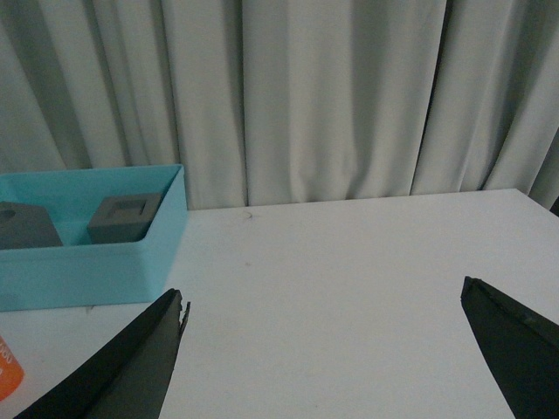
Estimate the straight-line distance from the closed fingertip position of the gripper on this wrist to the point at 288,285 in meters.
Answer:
0.40

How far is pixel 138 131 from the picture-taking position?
1.889 ft

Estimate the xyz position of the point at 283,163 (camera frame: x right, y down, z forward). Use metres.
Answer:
(0.006, -0.090, 0.628)

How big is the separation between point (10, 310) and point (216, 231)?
0.30 metres

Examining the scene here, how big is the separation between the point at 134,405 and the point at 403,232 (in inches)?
22.40

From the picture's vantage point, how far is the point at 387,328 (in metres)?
0.42

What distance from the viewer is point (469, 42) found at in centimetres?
53.0

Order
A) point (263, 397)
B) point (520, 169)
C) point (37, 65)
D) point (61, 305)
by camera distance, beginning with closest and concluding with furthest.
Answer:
1. point (263, 397)
2. point (61, 305)
3. point (37, 65)
4. point (520, 169)

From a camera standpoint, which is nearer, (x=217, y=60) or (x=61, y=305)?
(x=61, y=305)

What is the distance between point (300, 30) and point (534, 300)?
490mm

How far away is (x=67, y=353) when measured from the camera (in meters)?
0.40

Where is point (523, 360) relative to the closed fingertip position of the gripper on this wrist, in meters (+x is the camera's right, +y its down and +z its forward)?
(0.047, 0.011, -0.022)

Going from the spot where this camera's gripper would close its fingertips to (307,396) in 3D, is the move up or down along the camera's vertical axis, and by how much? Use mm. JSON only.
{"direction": "down", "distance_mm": 162}

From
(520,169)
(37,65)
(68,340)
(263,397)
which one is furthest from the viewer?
(520,169)

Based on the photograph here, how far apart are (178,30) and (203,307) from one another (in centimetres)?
39.0

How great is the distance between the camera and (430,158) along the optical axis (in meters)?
0.64

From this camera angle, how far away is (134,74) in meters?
0.52

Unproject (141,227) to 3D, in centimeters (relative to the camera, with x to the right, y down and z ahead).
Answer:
(-19.3, 1.9, 48.4)

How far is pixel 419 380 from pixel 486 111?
19.27 inches

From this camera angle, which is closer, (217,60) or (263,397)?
(263,397)

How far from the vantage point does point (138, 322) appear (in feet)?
0.27

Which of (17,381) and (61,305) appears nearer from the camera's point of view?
(17,381)

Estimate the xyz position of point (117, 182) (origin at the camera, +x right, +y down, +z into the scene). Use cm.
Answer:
(-28.6, -5.6, 61.0)

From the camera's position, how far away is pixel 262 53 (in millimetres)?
516

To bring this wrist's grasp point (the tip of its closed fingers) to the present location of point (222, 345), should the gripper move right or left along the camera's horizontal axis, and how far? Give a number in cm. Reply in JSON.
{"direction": "left", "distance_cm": 7.5}

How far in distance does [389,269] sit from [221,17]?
0.44m

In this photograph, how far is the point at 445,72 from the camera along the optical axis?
0.56 meters
